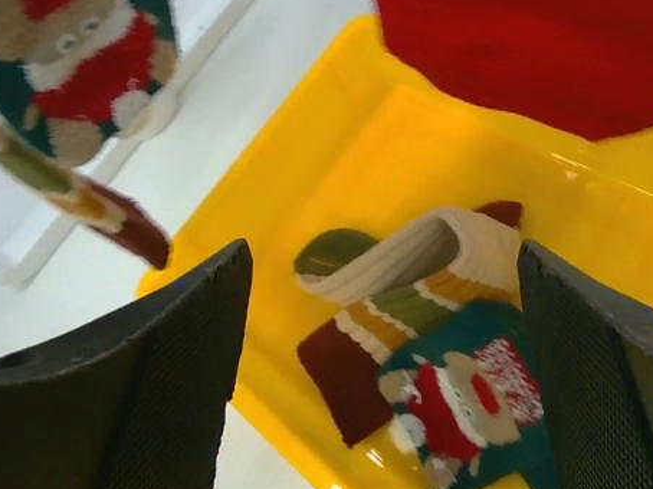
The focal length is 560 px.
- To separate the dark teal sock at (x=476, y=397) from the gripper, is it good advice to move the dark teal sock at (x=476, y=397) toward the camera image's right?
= yes
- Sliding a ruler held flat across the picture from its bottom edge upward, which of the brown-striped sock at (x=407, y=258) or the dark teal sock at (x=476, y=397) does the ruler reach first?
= the dark teal sock
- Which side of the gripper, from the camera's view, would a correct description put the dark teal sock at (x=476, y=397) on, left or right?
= right
